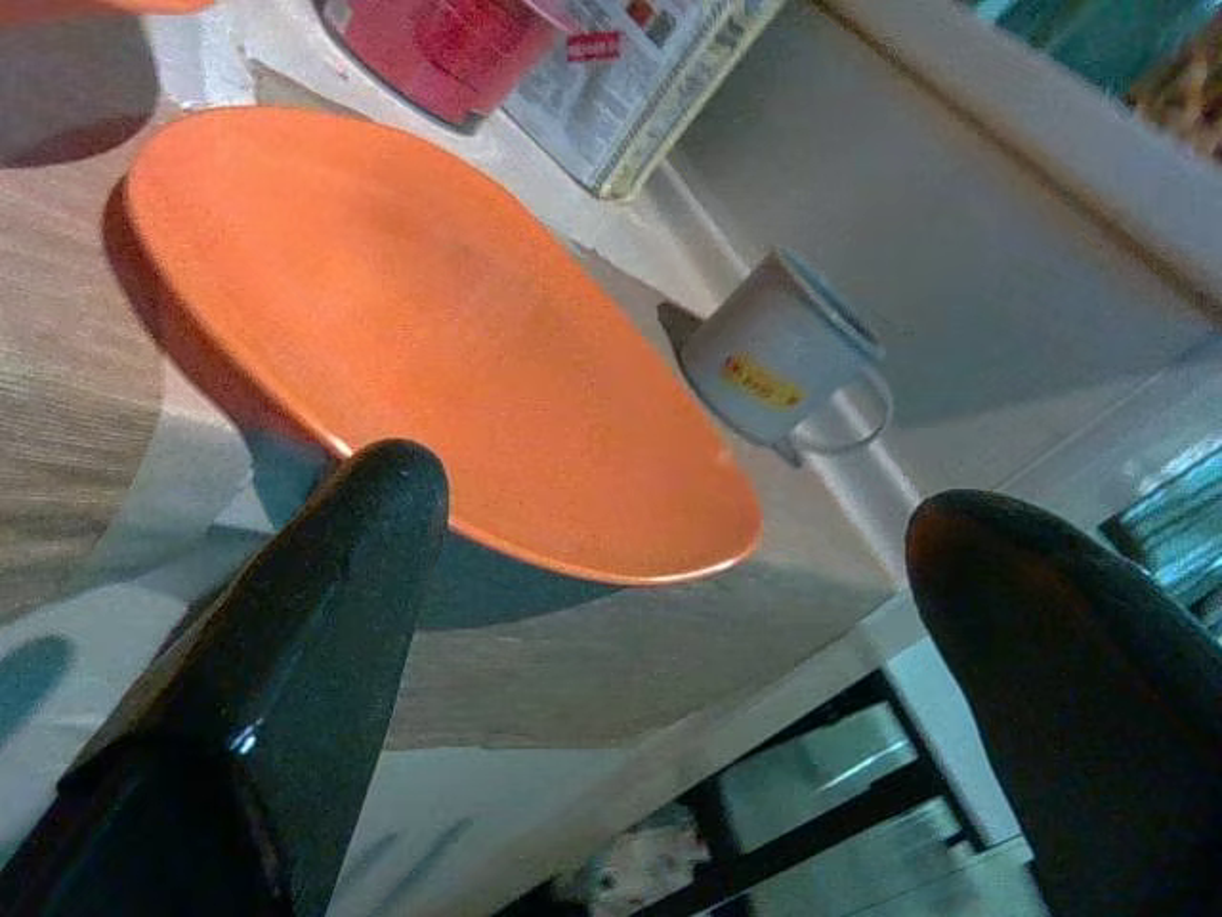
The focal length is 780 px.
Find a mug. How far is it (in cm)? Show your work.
Location: (783, 344)
Edge pixels: (737, 431), (852, 316)
Size in the image = √((852 − 737)² + (431 − 316)²) = 163 px
Real size ≈ 8.1 cm
Distance from the camera = focal length × real size ÷ size in the image = 780 × 8.1 ÷ 163 = 38.8 cm
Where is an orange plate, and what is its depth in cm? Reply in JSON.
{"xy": [367, 277], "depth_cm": 25.5}
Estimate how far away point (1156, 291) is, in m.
0.39
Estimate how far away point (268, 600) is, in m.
0.07
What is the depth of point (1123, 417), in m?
0.39
